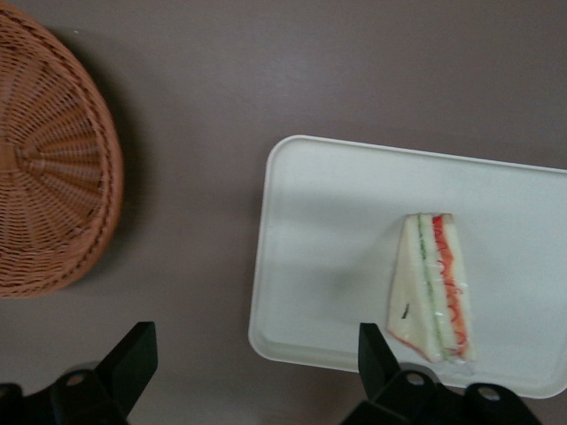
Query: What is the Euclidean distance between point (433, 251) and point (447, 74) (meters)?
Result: 0.174 m.
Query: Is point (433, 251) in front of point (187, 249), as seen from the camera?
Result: Yes.
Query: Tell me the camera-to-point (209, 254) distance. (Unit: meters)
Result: 0.397 m.
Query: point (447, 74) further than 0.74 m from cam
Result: No.
